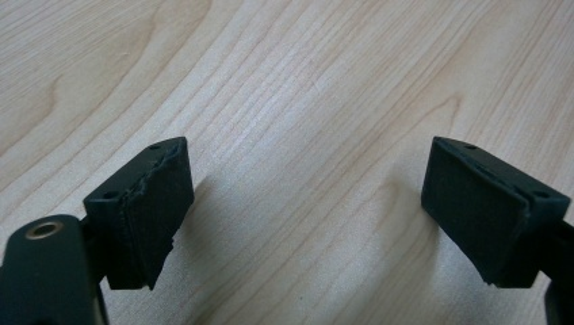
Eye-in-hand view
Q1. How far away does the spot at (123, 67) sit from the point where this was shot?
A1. roughly 12.7 cm

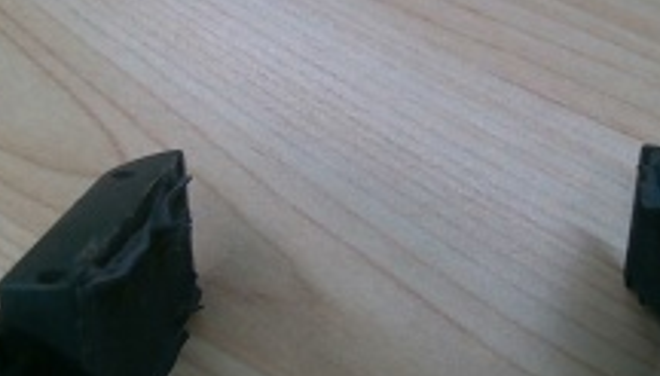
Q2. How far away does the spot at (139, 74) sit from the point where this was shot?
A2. roughly 12.9 cm

